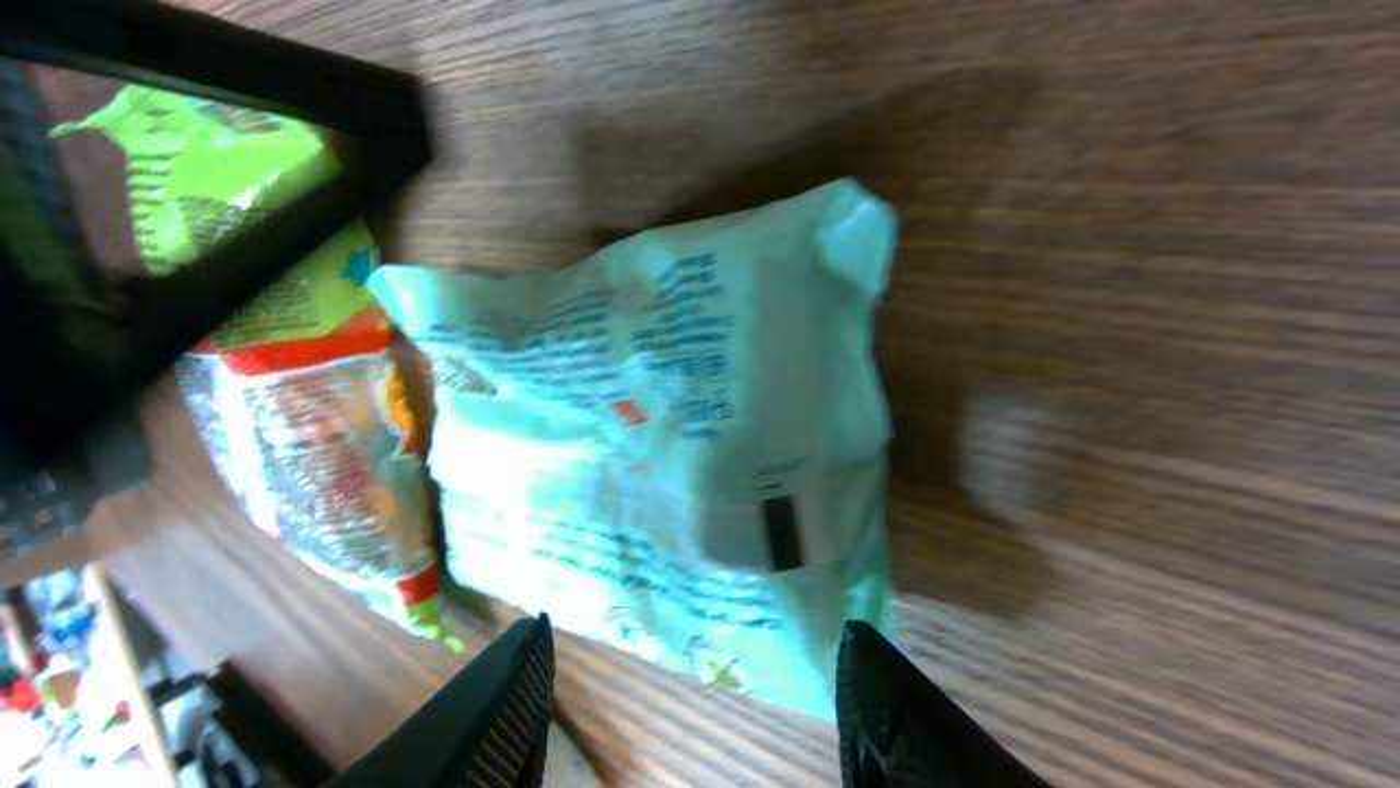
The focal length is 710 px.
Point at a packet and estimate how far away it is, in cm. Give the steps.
Position in the image: (663, 425)
Opposite edges: (629, 238), (713, 683)
Span in the image = √((713 − 629)² + (683 − 238)²) = 453 px
True span ≈ 7.1 cm
Depth = focal length × true span / span in the image = 710 × 7.1 / 453 = 11.1 cm
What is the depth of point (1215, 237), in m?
0.081
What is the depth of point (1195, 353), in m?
0.085
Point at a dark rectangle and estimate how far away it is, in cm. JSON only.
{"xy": [779, 513], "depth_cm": 9.7}
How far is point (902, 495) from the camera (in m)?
0.116
